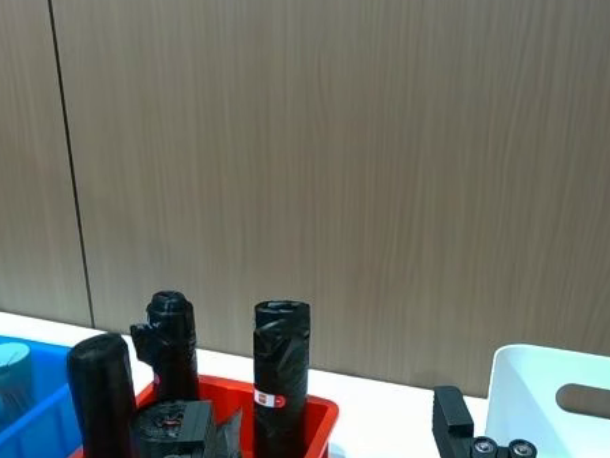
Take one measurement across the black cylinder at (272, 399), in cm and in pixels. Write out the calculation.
Actual size ≈ 4.0 cm
Opposite edges: (255, 399), (304, 399)
Size in the image = 304 - 255 = 49 px
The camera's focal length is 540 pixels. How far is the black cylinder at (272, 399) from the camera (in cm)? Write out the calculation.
Distance from the camera = focal length × actual size / size in the image = 540 × 4.0 / 49 = 44.1 cm
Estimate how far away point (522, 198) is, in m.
0.52
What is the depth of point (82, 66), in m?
0.63
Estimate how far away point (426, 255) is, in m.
0.57
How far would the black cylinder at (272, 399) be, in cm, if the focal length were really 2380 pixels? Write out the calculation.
Distance from the camera = focal length × actual size / size in the image = 2380 × 4.0 / 49 = 194.3 cm
